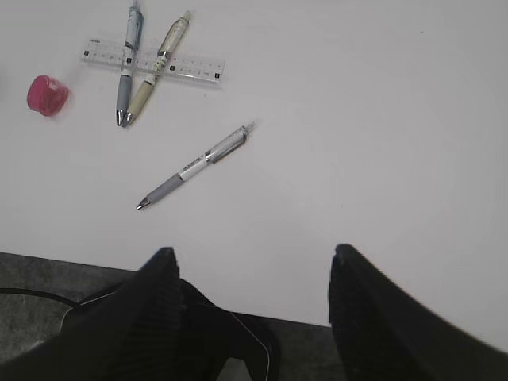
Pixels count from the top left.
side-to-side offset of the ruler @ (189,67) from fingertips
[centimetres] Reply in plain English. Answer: Seen from the wrist camera, the ruler @ (189,67) is offset from the fingertips by 6.1cm to the left.
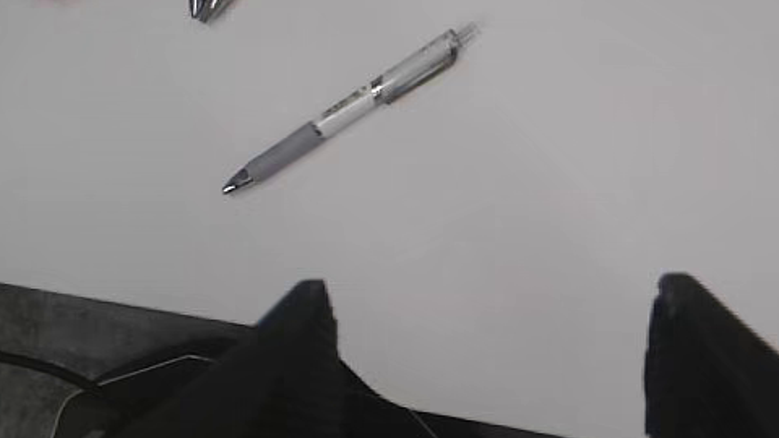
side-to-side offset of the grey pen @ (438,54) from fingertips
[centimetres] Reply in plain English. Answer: Seen from the wrist camera, the grey pen @ (438,54) is offset from the fingertips by 1.9cm to the left.
